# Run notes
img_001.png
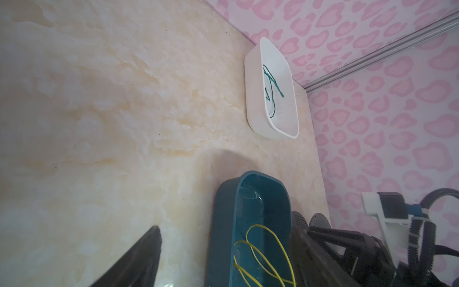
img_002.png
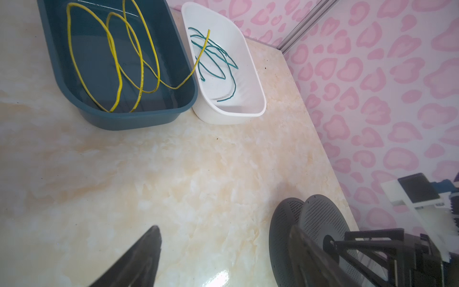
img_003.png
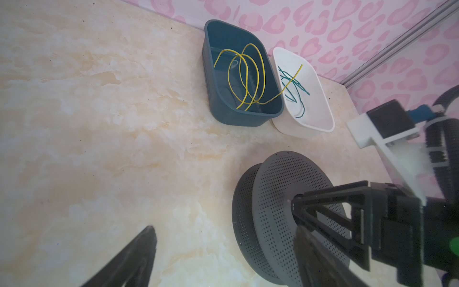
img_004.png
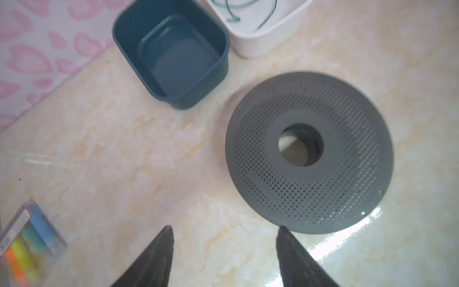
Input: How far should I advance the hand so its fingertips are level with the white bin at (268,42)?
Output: The remaining forward travel before the fingers are even with the white bin at (268,42) is 267mm.
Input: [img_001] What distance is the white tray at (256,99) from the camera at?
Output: Relative to the camera, the white tray at (256,99) sits at a depth of 370mm.
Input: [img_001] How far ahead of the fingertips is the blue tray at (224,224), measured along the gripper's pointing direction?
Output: Looking down the gripper's axis, the fingertips are behind the blue tray at (224,224) by 100mm.
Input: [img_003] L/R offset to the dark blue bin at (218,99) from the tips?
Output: Taken left-right from the claw, the dark blue bin at (218,99) is located 6mm left.
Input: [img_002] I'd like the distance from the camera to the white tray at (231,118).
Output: The depth of the white tray at (231,118) is 303mm.
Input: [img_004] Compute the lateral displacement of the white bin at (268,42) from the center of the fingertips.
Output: The sideways correction needed to align the end effector with the white bin at (268,42) is 84mm right.
